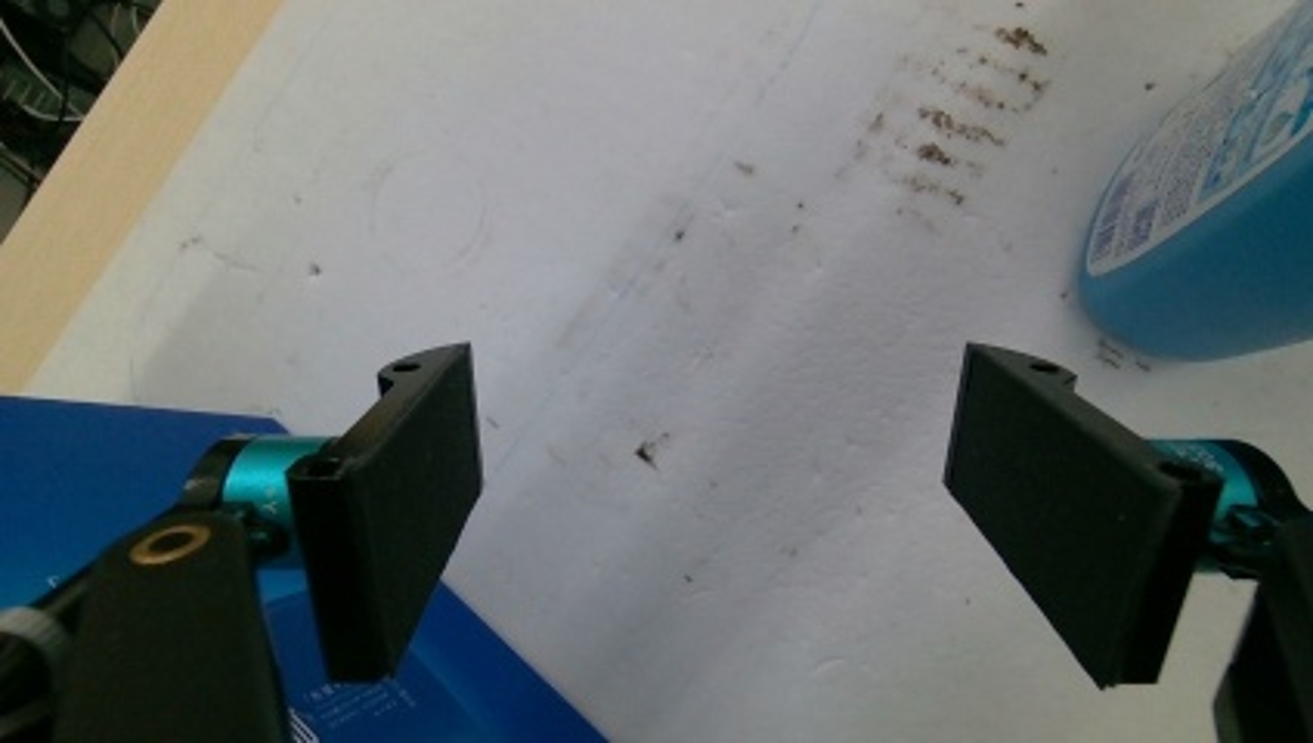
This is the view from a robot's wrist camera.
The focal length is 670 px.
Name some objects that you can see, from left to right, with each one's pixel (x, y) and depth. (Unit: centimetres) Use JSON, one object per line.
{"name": "blue box", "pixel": [75, 478], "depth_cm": 17.1}
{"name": "blue plastic bottle", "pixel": [1199, 246], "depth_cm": 13.8}

